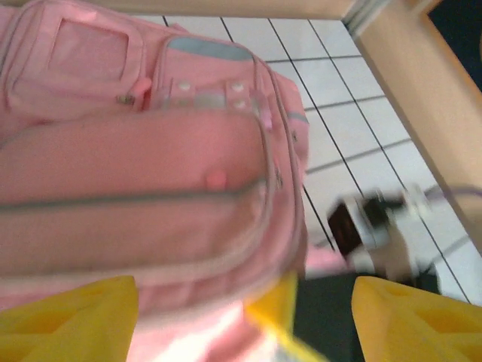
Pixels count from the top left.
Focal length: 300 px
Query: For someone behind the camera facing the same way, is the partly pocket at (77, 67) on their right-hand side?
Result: No
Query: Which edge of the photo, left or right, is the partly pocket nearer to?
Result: Left
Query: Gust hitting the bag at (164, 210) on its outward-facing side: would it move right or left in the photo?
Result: Right
